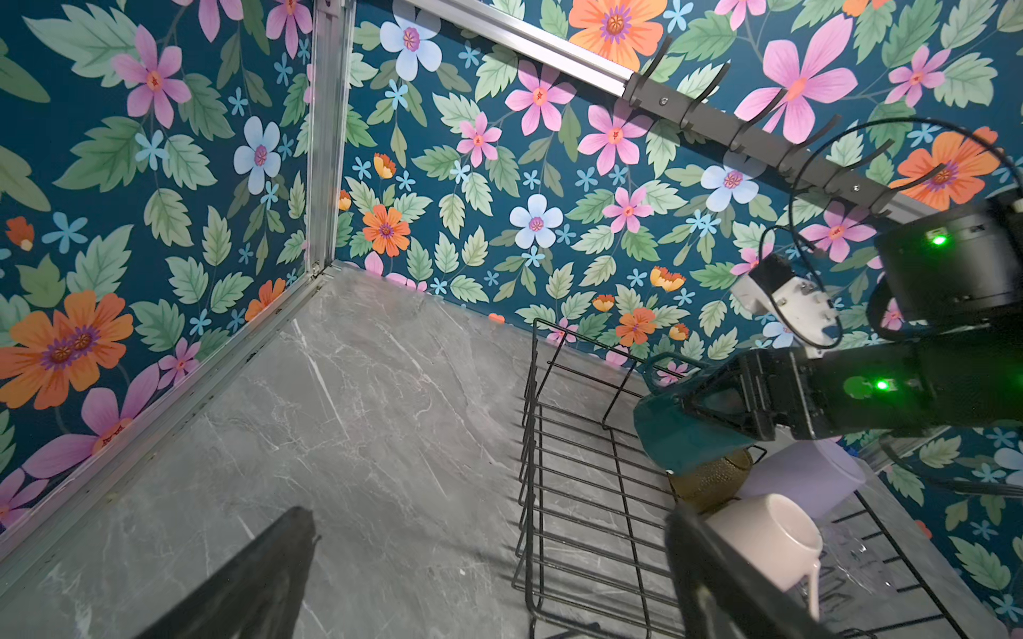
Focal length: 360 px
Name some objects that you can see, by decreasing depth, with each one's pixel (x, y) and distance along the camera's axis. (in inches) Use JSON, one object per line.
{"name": "black wire dish rack", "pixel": [590, 551], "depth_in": 15.6}
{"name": "clear glass", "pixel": [854, 578], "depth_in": 13.7}
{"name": "white mug", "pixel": [771, 532], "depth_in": 13.4}

